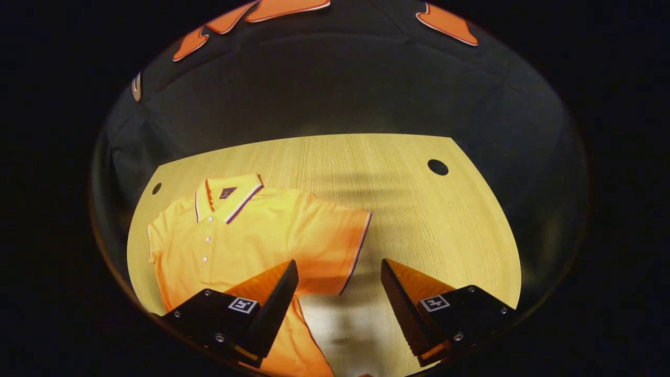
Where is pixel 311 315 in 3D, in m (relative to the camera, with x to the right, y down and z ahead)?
(-0.032, 0.181, 0.162)

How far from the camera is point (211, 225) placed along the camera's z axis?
0.790ft

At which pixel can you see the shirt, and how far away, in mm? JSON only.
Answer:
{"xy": [261, 230], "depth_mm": 243}

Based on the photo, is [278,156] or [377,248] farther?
[278,156]

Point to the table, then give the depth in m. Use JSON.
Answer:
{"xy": [419, 209], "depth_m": 0.263}

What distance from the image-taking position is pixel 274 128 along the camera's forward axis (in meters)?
0.369

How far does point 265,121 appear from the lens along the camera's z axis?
1.133 feet

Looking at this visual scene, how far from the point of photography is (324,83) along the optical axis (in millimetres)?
271

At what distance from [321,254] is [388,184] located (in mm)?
182

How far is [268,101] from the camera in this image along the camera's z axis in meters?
0.295

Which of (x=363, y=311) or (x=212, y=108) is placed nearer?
(x=363, y=311)

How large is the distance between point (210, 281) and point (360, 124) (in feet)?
1.584

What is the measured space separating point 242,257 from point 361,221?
0.197 meters

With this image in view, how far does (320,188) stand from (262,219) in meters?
0.117

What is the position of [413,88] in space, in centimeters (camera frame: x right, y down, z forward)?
(17.1, -26.1, 27.3)

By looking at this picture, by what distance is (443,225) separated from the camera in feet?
0.783

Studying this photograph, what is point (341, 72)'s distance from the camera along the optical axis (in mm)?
248

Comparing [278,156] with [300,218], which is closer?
[300,218]

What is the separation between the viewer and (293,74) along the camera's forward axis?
242 mm

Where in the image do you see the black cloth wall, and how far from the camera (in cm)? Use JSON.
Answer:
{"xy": [340, 84], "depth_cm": 27.4}
